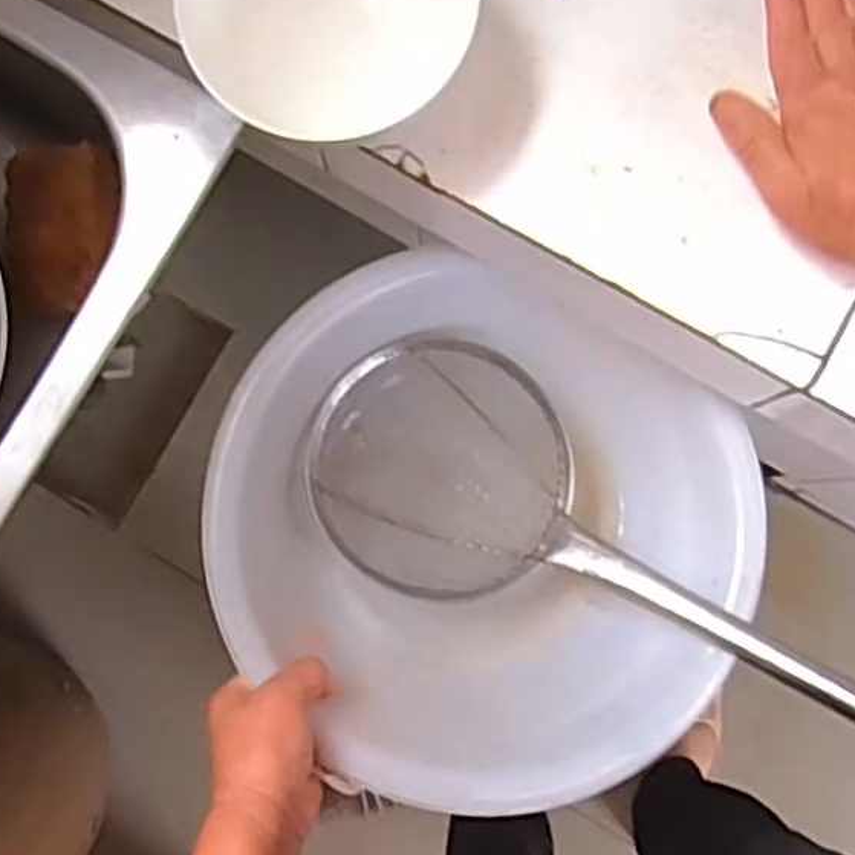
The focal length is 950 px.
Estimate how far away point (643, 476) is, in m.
0.551
